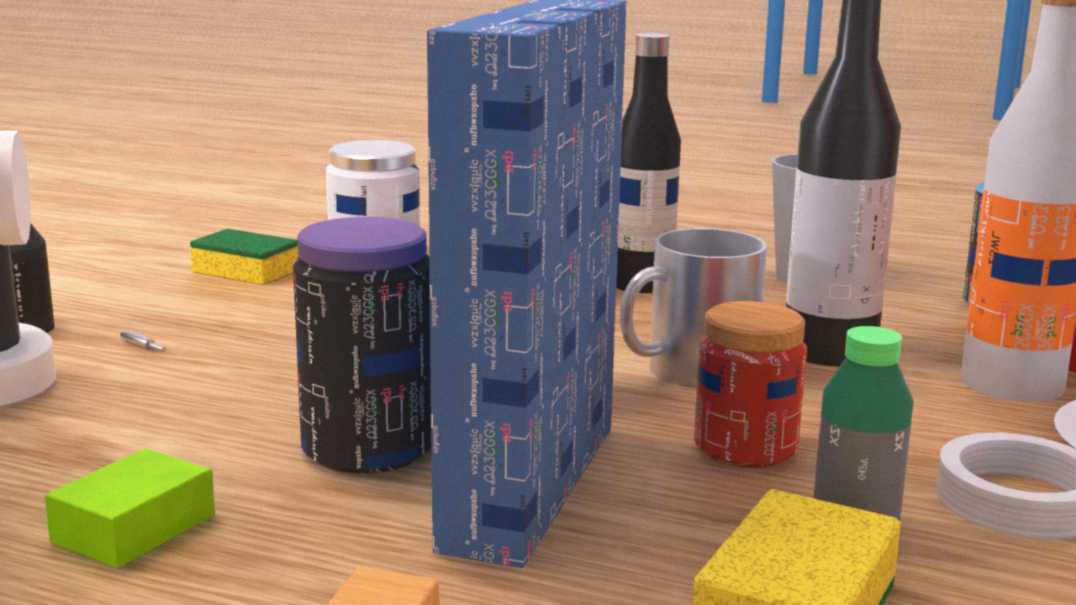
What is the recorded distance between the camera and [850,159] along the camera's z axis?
974 millimetres

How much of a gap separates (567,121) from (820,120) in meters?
0.338

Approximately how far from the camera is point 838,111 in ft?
3.193

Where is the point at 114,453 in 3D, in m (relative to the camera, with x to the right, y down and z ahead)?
(-0.277, 0.099, 0.853)

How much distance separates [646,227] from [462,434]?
51.4 centimetres

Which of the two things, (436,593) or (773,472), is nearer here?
(436,593)

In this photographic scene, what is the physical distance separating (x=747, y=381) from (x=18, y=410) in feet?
1.667

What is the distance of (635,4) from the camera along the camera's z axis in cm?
392.8

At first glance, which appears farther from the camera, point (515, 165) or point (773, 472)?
point (773, 472)

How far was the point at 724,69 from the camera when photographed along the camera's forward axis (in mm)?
2620

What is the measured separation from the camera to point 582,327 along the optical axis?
0.791 m

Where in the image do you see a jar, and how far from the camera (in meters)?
(363, 343), 0.796 meters

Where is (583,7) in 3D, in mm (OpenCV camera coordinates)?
(27, -174, 766)

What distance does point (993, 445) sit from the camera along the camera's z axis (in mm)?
837

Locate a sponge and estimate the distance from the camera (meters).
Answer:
(244, 256), 1.204 meters

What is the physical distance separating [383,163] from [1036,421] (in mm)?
614

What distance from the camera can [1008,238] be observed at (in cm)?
93.6

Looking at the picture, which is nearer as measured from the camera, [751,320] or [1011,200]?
[751,320]

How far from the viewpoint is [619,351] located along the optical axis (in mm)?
1050
